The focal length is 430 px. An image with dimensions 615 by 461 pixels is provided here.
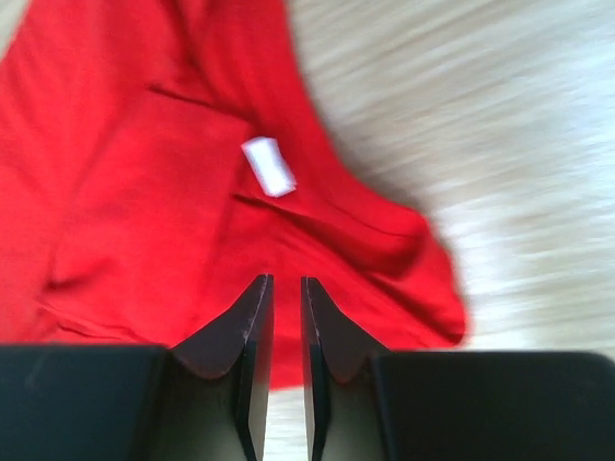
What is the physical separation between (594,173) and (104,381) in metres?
0.187

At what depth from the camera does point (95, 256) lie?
251 millimetres

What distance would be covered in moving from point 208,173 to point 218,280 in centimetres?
6.1

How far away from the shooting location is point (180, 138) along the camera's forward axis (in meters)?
0.206

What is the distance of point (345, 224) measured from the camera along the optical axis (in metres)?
0.199

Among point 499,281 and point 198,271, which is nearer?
point 499,281

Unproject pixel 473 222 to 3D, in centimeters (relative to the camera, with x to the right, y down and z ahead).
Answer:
(7.2, -0.4, 18.9)

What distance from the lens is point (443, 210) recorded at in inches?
7.51

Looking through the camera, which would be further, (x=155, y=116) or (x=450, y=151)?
(x=155, y=116)

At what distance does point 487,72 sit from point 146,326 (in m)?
0.227

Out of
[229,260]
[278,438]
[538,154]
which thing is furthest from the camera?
[278,438]

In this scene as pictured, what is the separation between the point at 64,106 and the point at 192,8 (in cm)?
9.5

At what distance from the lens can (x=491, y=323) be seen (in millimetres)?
207

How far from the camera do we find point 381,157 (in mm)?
190

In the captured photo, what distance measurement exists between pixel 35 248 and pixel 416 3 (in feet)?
0.883

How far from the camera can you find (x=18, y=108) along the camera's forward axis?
23.4 centimetres

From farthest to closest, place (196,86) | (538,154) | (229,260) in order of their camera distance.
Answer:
(229,260)
(196,86)
(538,154)

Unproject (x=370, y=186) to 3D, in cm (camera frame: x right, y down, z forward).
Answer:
(2.9, -2.0, 19.7)

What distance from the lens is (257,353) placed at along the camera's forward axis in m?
0.090

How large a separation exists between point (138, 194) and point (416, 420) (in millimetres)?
219

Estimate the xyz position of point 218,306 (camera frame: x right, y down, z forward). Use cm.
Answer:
(-5.1, 4.3, 24.1)

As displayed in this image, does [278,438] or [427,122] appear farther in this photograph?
[278,438]

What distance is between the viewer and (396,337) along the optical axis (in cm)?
21.0
